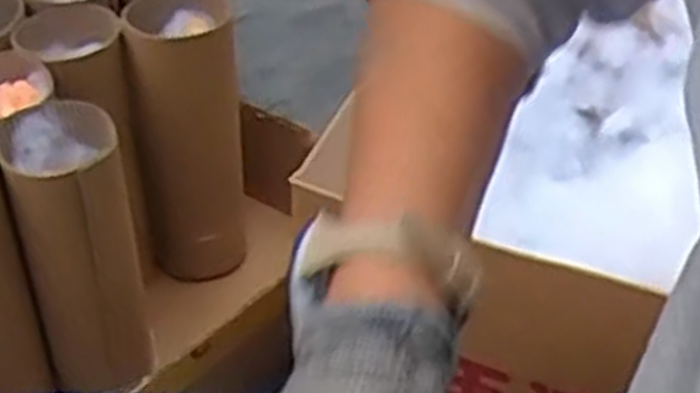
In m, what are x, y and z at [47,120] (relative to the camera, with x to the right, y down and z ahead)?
(-0.230, -0.059, 0.733)

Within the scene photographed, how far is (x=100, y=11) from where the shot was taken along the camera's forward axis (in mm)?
847

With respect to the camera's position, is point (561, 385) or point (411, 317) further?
point (561, 385)

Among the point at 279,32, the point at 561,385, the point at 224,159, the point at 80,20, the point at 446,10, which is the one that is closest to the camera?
the point at 446,10

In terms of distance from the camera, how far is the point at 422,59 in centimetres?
33.4

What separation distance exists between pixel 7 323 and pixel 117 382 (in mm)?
134

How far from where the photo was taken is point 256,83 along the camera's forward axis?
1289 mm

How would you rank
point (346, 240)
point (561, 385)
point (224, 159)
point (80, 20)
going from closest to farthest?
point (346, 240) → point (561, 385) → point (80, 20) → point (224, 159)

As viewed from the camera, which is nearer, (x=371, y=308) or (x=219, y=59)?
(x=371, y=308)

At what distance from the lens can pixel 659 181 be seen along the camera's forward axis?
0.907 metres

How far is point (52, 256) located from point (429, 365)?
1.723 feet

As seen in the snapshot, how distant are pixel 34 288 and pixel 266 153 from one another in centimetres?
33.8

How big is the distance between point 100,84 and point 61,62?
43 mm

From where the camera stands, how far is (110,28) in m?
0.834

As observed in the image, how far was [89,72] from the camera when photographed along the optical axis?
0.808 m

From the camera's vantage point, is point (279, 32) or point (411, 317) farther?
point (279, 32)

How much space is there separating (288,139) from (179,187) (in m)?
0.160

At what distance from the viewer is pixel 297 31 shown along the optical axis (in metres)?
1.452

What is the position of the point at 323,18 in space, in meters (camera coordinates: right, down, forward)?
(-0.039, -0.263, 1.466)

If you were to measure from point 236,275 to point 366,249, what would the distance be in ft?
2.331

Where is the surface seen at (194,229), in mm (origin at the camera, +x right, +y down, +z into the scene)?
(-153, 32, 959)

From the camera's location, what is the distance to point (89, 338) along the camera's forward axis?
809mm

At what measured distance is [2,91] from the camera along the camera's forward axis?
765 millimetres
